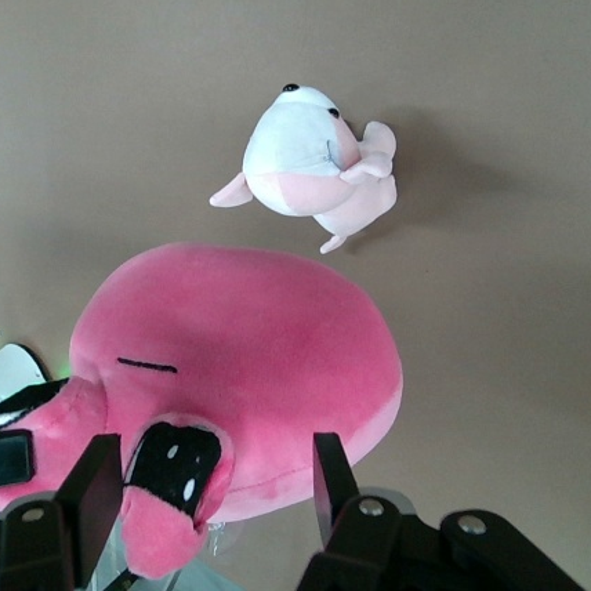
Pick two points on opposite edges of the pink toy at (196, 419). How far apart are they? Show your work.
Physical size ≈ 12.7 cm
Endpoints: (83, 314), (287, 504)
Size in the image = sqrt((287 - 83)^2 + (504 - 314)^2) = 279 px
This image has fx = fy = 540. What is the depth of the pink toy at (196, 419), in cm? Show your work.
Depth = focal length * physical size / size in the image = 540 * 12.7 / 279 = 24.6 cm
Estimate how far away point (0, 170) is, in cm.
94.4
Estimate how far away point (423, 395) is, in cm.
62.2
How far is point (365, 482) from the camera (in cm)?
70.2
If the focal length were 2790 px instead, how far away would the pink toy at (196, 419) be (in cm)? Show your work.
Depth = focal length * physical size / size in the image = 2790 * 12.7 / 279 = 127.0 cm
